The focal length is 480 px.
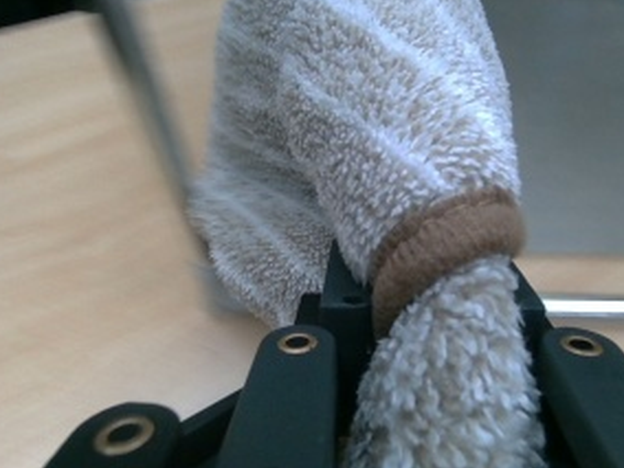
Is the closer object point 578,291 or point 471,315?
point 471,315

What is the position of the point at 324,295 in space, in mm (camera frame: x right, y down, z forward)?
(2, 11, 84)

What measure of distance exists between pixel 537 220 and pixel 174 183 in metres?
0.174

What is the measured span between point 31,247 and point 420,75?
20.0cm

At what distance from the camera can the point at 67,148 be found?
0.276 metres

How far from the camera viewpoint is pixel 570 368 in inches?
2.50

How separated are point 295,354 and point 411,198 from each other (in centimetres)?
3.2

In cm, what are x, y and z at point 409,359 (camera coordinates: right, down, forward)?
(1.5, 1.9, 6.9)

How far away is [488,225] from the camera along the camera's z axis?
0.251 ft

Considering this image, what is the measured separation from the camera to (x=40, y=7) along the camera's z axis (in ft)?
4.532

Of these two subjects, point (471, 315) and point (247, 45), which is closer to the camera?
point (471, 315)

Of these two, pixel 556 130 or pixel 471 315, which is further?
pixel 556 130

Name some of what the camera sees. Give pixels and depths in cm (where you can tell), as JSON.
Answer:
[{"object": "brown hem band", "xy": [447, 249]}, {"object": "thin chrome post", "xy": [135, 78]}, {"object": "cloth", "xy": [372, 143], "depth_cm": 8.8}]

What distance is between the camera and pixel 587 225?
0.197 m

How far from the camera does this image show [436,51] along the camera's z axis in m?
0.090

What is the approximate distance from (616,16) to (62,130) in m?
0.383

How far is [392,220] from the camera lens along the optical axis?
0.081m

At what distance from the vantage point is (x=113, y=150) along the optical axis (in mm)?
270
